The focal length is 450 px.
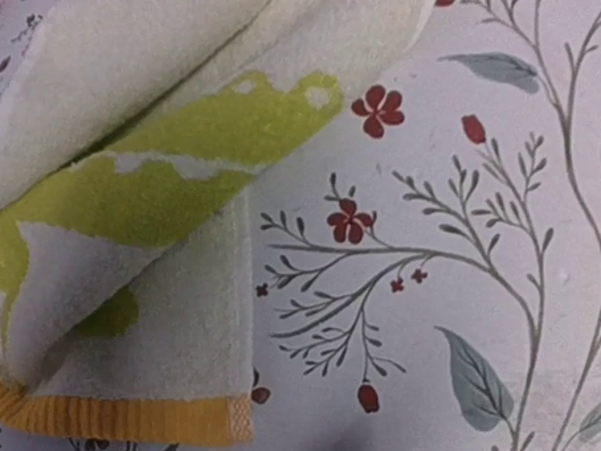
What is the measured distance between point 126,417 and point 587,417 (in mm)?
141

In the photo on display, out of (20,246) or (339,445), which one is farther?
(20,246)

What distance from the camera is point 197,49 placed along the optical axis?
0.138 metres

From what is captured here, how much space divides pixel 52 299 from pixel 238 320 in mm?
63

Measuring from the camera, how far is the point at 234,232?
13.5 cm

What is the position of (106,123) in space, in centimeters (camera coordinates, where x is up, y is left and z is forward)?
(3.4, 6.2, 13.5)

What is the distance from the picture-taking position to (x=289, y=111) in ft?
0.390

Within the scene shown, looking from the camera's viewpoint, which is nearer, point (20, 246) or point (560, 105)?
point (560, 105)

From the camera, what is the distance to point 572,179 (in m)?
0.115

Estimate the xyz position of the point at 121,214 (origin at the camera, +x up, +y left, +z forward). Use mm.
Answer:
(3, 51, 122)

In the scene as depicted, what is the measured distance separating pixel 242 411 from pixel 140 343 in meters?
0.040

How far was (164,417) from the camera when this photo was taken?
128mm

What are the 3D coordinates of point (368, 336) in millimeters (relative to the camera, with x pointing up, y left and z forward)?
(-30, -19, 121)

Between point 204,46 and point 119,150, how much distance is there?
46mm

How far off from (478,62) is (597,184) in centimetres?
5.2

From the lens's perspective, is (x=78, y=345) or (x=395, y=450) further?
(x=78, y=345)

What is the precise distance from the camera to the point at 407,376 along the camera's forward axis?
0.381 feet

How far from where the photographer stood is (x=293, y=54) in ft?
0.389

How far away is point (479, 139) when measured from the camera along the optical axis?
0.124m

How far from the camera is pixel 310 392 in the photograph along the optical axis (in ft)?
0.398

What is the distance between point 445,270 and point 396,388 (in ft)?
0.114
